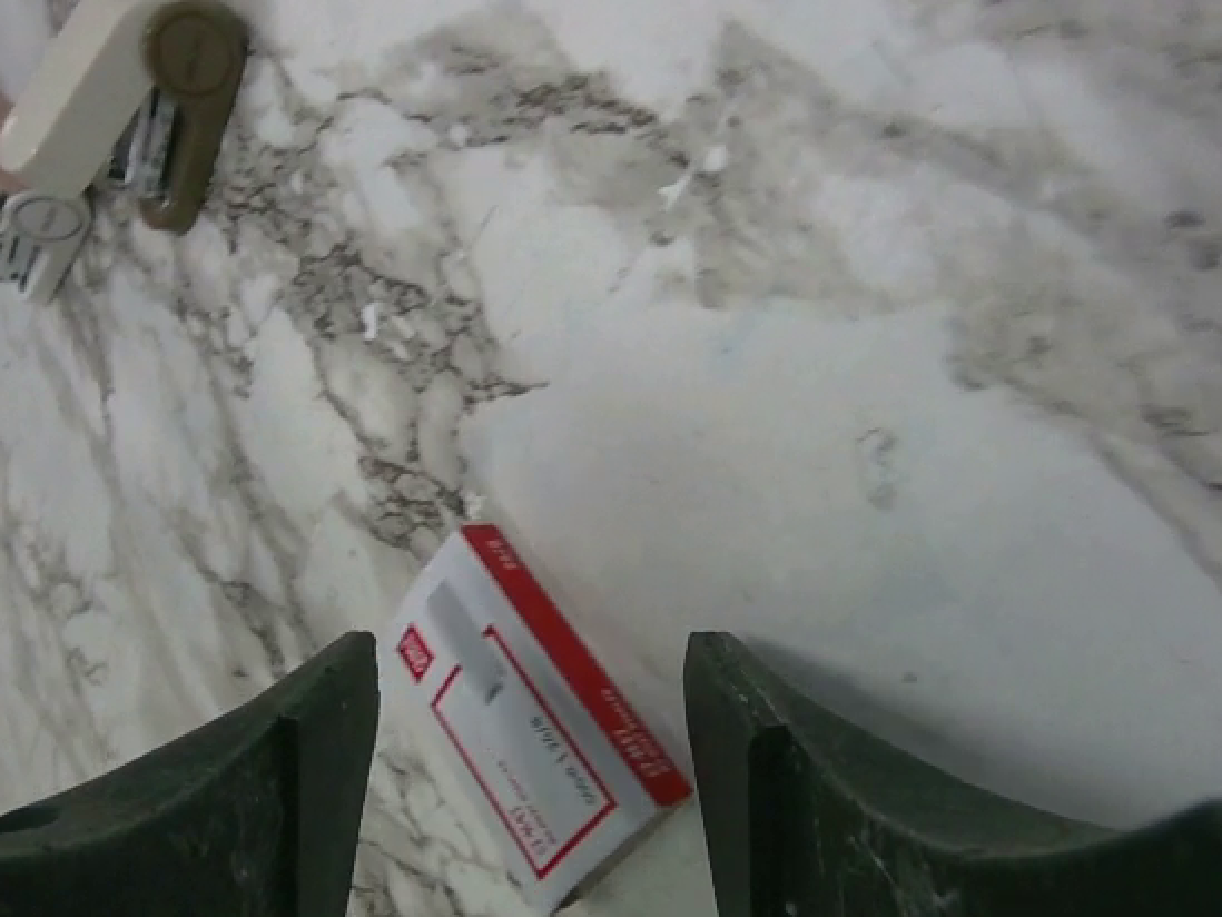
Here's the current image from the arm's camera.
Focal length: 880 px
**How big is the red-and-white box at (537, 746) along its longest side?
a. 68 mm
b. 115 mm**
a. 68 mm

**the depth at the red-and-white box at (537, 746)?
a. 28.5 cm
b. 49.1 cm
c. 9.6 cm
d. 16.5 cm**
d. 16.5 cm

